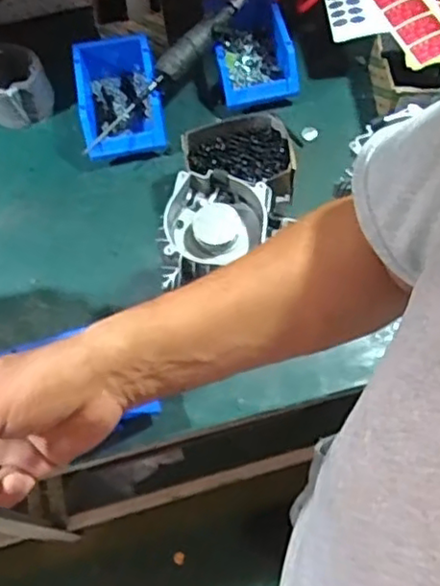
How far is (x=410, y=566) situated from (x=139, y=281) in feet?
2.28

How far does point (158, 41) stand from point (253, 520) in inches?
38.51

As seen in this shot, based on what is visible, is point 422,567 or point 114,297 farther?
point 114,297

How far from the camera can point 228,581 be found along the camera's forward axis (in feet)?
4.71

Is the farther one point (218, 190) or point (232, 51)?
point (232, 51)

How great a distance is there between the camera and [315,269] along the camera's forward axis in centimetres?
42.9

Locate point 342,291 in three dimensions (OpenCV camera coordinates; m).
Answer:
(0.082, -0.002, 0.435)

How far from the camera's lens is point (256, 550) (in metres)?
1.42

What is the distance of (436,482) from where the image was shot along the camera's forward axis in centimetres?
23.6

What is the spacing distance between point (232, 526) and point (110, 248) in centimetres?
75.8

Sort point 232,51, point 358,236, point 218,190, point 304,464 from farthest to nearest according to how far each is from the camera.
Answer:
point 304,464 > point 232,51 > point 218,190 > point 358,236

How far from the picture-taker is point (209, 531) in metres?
1.42

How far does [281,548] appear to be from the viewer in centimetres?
141.6

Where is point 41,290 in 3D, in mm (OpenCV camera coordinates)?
(-249, -5, 912)

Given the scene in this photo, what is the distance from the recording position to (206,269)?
67.7cm

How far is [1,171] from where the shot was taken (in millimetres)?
1002

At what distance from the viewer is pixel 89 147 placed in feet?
3.11

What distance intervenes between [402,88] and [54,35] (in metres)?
0.54

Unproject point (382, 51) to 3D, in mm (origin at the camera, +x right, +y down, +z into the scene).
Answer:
(247, -368, 952)

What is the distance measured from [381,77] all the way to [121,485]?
41.20 inches

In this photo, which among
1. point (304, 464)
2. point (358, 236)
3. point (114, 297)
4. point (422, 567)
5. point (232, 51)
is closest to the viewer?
point (422, 567)

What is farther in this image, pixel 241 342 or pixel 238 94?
pixel 238 94

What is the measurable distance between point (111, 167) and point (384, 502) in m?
0.82
